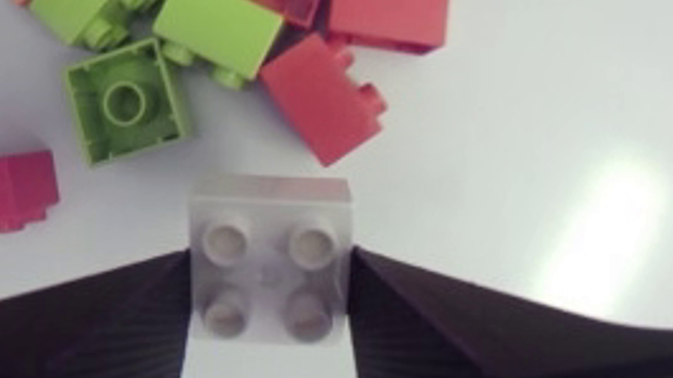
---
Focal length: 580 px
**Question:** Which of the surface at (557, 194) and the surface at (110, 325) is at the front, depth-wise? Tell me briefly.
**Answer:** Going with the surface at (110, 325).

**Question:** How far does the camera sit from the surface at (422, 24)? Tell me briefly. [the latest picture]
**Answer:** Roughly 147 mm.

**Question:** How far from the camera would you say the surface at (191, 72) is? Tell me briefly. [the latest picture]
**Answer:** Close to 178 mm.

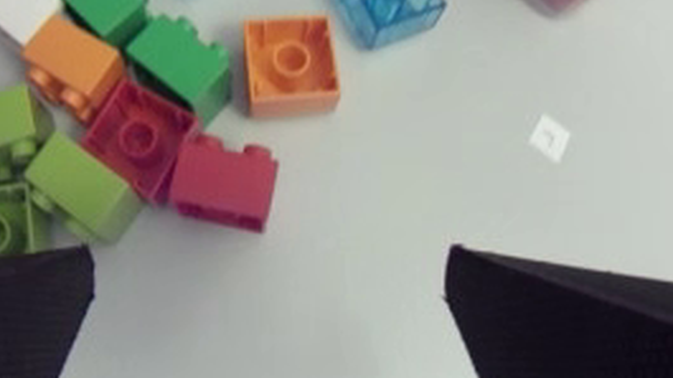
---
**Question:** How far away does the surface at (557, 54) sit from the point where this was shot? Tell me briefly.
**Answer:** 241 mm from the camera.

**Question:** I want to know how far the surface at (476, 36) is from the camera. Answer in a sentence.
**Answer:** I'd say 236 mm.

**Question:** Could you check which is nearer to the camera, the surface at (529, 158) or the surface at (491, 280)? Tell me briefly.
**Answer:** The surface at (491, 280), I think.

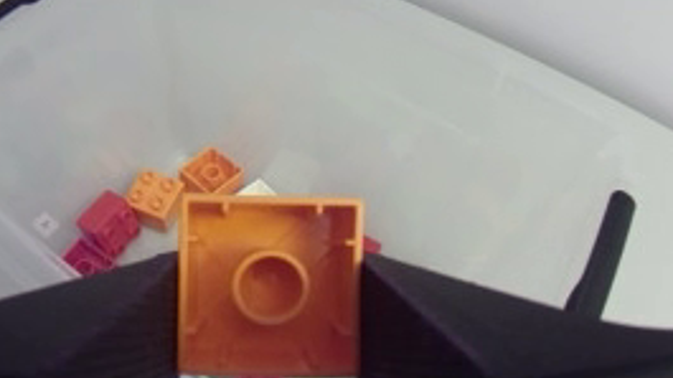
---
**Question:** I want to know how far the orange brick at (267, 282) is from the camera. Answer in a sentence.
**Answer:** The orange brick at (267, 282) sits about 103 mm away.

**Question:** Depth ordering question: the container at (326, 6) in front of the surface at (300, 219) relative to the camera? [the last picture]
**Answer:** No

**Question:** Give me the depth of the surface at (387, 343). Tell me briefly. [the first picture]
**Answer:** Depth: 88 mm.

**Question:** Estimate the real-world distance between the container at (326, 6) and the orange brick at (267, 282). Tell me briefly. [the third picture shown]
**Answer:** About 193 mm, straight-line.

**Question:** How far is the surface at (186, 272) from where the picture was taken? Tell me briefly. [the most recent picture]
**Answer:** About 100 mm.

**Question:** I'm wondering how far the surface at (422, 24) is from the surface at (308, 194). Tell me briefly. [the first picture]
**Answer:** Close to 65 mm.

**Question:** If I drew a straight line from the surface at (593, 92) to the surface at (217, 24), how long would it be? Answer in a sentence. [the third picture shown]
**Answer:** I get 362 mm.

